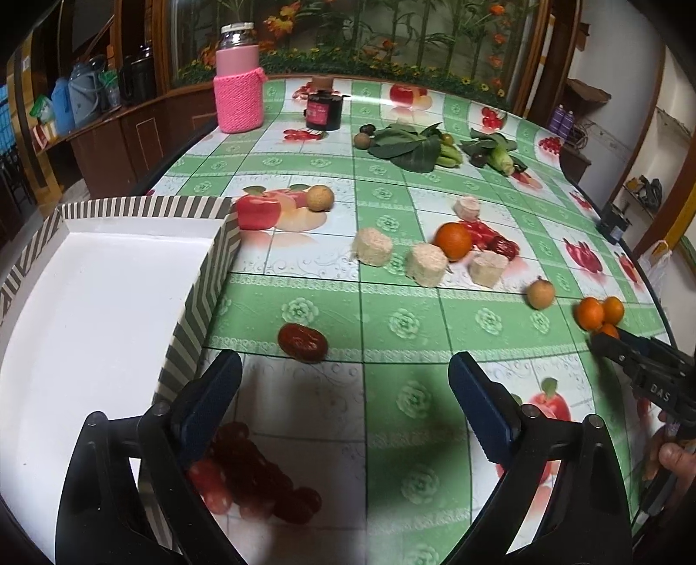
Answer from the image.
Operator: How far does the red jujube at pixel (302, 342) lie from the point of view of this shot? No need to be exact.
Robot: About 14 centimetres.
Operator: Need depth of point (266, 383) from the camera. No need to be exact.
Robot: About 13 centimetres.
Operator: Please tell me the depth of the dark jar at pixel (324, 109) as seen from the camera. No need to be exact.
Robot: About 34 centimetres.
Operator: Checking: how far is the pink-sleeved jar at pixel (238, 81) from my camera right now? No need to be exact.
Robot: About 28 centimetres.
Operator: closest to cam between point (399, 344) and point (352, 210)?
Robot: Point (399, 344).
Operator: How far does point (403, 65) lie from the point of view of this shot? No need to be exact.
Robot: About 91 centimetres.
